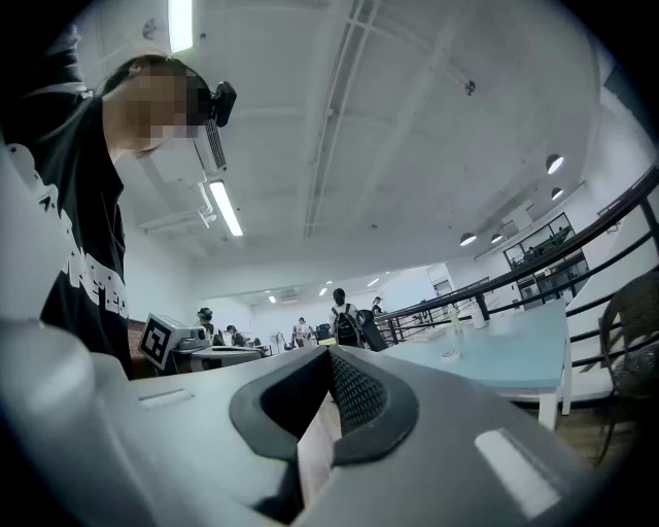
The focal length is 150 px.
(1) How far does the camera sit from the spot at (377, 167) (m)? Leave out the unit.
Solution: 2.62
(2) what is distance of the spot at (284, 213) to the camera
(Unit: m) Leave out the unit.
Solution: 3.10
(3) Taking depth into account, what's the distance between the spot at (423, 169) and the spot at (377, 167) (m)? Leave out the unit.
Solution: 1.17
